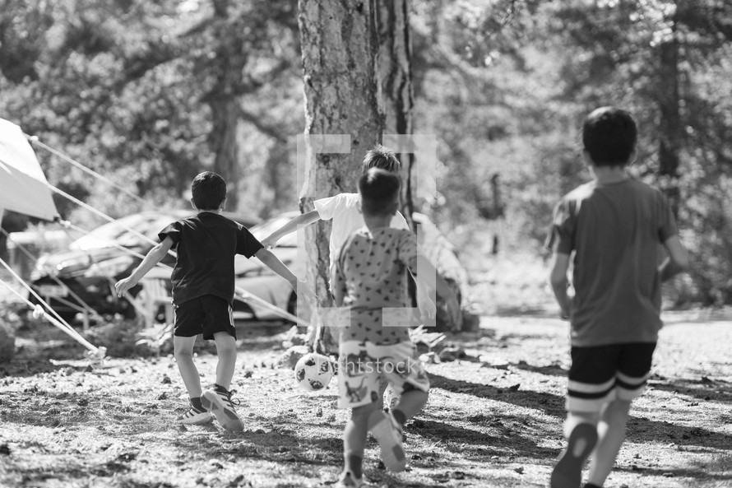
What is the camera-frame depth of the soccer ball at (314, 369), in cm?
1167.2
